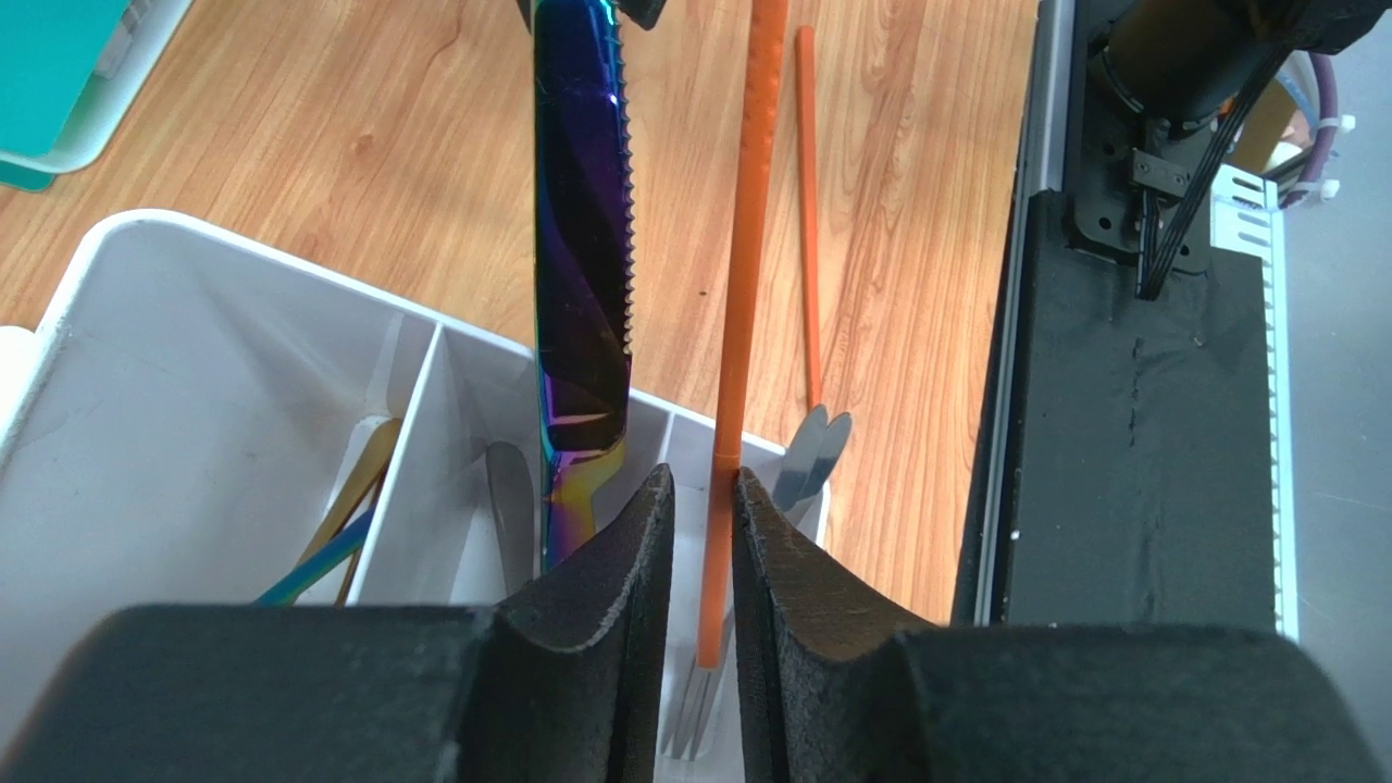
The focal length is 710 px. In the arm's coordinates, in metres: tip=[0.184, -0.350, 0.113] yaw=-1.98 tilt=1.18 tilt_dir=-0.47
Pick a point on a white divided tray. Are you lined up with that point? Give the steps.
White divided tray: at (230, 360)
Spot straight below the gripper: (655, 539)
Gap right in the picture ~ -0.100 m
Gap up in the picture ~ 0.024 m
Picture right, in the arm's axes = (cos(yaw), sin(yaw)) = (cos(-1.98), sin(-1.98)) = (-0.398, -0.917)
Picture up, in the arm's axes = (-sin(yaw), cos(yaw)) = (0.917, -0.398)
Move = gap right * picture right + gap up * picture up = -0.100 * (-0.398, -0.917) + 0.024 * (0.917, -0.398) = (0.062, 0.082) m
Target = tip + move = (0.184, -0.350) + (0.062, 0.082) = (0.246, -0.268) m
Length of the move = sqrt(0.062**2 + 0.082**2) = 0.103 m
Lined up (within 0.02 m)? 0.103 >= 0.02, so no
